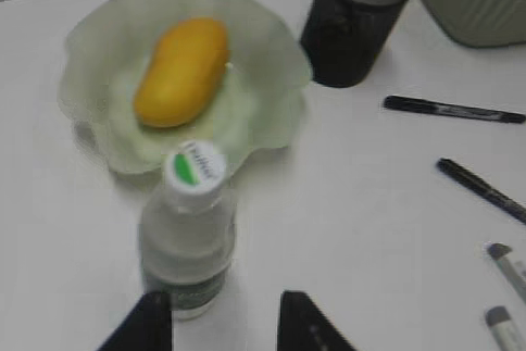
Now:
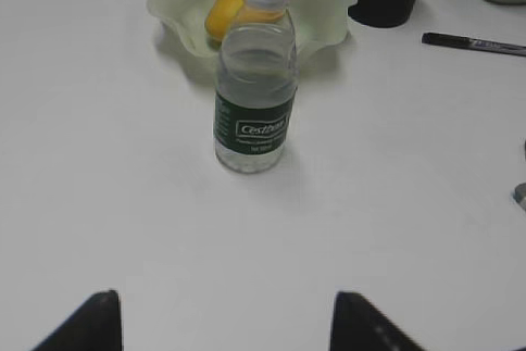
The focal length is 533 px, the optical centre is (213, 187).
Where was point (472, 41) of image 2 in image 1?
[438, 107]
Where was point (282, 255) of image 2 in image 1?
out of view
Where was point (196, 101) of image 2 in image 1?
[122, 211]
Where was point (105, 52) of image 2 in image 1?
[16, 142]
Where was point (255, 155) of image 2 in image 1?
[190, 309]
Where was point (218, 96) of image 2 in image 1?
[145, 261]
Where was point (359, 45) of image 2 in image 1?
[313, 113]
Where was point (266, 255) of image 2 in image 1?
out of view
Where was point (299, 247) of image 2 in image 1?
out of view
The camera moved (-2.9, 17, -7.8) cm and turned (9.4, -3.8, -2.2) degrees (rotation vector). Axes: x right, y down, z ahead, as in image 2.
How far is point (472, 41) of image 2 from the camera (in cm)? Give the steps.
In image 1: (438, 107)
Lens distortion: small
Without the rotation = (438, 107) rotated by (-9.4, 3.8, 2.2) degrees = (480, 203)
Disparity in y = 203 - 41 = 162 px
Pixels from centre = 203 - 187 = 16 px
Depth = (focal length * move down - pixels from centre * move ahead) / disparity = (533 * 17 - 16 * (-7.8)) / 162 = (9061 - (-124.8)) / 162 = 9185.8 / 162 = 56.7 cm
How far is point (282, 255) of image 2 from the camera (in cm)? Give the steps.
In image 1: out of view, so can't triangulate
Estimated depth ≈ 40.3 cm
